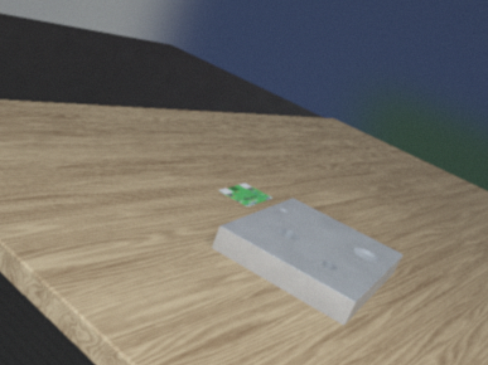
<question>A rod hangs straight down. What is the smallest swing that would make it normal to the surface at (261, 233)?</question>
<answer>about 0°</answer>
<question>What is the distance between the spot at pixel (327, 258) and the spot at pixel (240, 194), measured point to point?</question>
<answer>about 233 millimetres</answer>
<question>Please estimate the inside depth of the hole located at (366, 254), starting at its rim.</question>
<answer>about 5 millimetres</answer>
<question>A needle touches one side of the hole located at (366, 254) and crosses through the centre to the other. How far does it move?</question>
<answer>about 34 millimetres</answer>
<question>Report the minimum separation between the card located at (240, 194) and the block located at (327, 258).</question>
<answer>about 45 millimetres</answer>
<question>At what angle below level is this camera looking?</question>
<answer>about 18°</answer>
